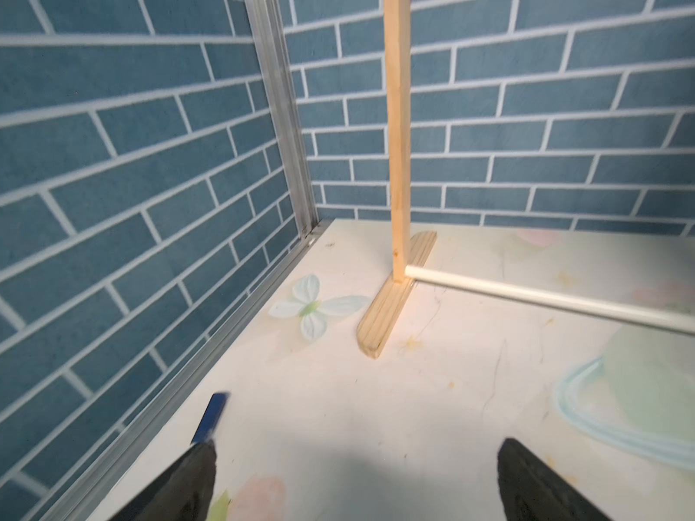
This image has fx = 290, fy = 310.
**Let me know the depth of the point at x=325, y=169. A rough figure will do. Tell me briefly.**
21 inches or so.

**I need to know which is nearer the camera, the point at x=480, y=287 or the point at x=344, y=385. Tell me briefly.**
I'd say the point at x=344, y=385.

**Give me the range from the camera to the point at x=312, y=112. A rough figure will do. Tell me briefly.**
I'd say 19 inches.

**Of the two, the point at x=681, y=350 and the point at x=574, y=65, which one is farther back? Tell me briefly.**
Probably the point at x=574, y=65.

